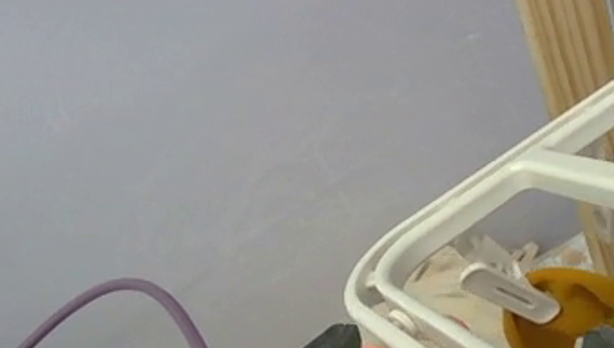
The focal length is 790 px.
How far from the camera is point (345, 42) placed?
789mm

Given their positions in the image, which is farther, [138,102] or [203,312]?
[203,312]

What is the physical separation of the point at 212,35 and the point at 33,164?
0.191 metres

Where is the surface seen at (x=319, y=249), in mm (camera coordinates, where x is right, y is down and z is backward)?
(16, 82, -865)

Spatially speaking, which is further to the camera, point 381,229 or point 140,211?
point 381,229

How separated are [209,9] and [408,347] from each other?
0.543 meters

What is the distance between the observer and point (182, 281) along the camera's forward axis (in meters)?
0.829

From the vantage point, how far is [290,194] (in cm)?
83.1

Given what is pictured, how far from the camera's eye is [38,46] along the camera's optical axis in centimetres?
71.3

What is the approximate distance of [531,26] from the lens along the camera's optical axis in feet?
1.355

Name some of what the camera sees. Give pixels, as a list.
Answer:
- mustard sock [566,325]

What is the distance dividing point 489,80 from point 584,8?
44.7 centimetres

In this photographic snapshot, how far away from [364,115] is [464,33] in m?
0.136

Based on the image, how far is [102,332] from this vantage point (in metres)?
0.822

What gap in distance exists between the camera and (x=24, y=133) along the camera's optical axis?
0.734m

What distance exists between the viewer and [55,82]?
0.727m

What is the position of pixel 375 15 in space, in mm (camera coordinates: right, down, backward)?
(70, -155, -788)
